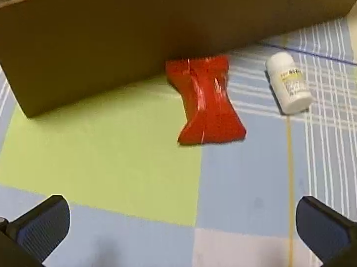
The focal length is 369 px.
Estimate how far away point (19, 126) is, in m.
0.259
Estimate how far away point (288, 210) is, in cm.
25.8
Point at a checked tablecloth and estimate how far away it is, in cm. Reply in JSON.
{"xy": [103, 173], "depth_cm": 25.2}
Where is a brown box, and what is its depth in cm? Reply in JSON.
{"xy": [173, 30], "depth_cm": 25.1}
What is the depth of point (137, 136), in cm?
27.0
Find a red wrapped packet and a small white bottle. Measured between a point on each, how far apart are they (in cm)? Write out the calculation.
Red wrapped packet: pixel (206, 101), depth ≈ 26.1 cm
Small white bottle: pixel (287, 85), depth ≈ 28.5 cm
Gap across the image ≈ 6.8 cm
Depth gap = 28.5 - 26.1 = 2.4 cm
Straight-line distance = √(gap across the image² + depth gap²) = √(6.8² + 2.4²) = 7.2 cm
